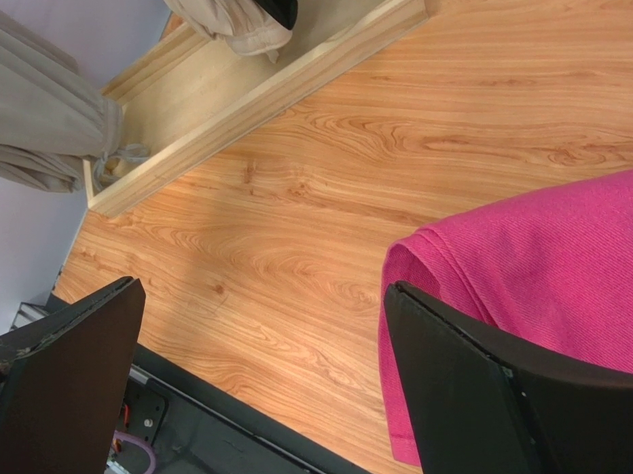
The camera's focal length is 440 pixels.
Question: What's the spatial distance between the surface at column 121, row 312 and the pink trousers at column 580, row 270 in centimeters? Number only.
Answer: 24

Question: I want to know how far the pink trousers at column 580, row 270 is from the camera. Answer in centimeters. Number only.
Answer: 26

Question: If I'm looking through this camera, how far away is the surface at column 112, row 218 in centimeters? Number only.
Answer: 72

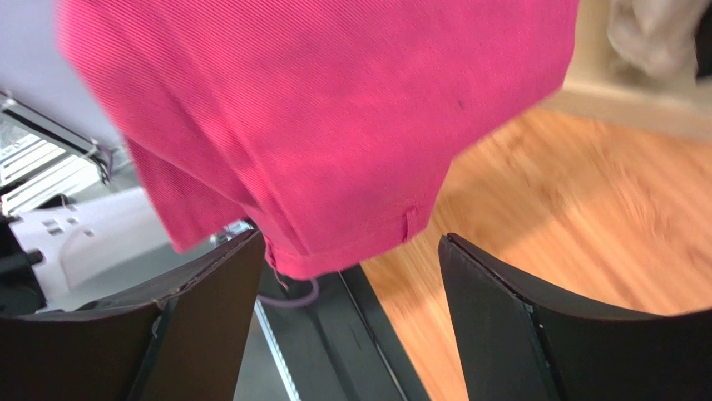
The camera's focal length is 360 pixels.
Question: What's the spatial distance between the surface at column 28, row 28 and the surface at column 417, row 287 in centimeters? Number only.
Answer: 62

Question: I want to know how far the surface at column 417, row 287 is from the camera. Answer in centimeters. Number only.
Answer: 48

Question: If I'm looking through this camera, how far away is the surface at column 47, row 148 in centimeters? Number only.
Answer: 72

